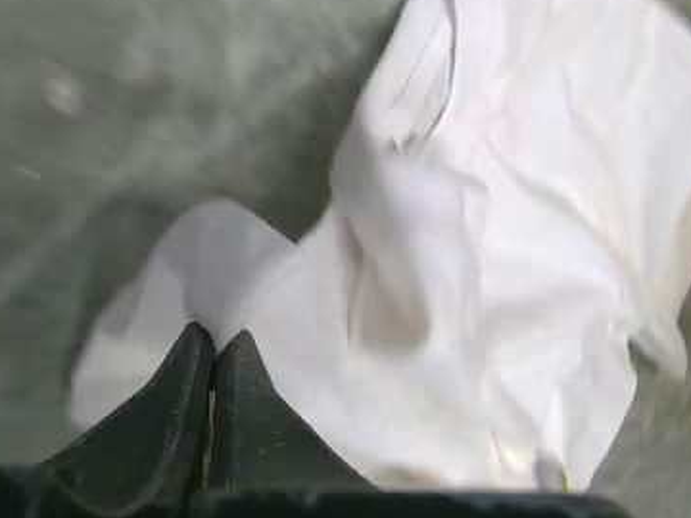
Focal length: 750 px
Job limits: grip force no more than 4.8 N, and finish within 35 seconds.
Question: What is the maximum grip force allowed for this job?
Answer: The grip force must not go above 4.8 N.

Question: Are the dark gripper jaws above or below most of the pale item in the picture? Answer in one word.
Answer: Below

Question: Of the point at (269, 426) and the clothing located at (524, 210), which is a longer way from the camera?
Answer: the clothing located at (524, 210)

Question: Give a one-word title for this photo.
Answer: Gripping

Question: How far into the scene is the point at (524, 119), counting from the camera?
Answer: 14.5 inches

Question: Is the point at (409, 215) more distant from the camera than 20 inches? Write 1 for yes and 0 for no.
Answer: 0

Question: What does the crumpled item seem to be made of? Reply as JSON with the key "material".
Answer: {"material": "fabric"}

